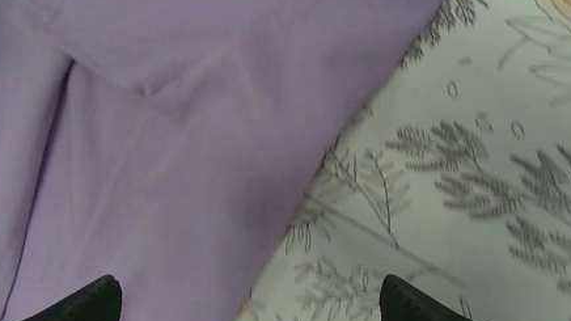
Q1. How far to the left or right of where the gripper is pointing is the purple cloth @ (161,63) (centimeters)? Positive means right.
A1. -4.0

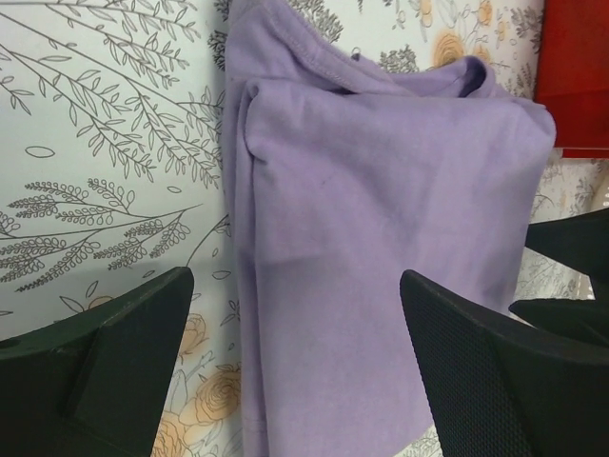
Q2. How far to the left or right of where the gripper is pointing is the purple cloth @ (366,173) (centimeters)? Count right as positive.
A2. 3.5

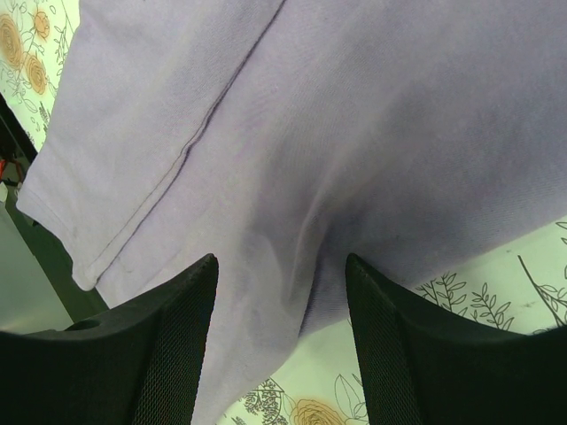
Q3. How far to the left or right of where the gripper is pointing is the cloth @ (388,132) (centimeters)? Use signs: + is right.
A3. 4.0

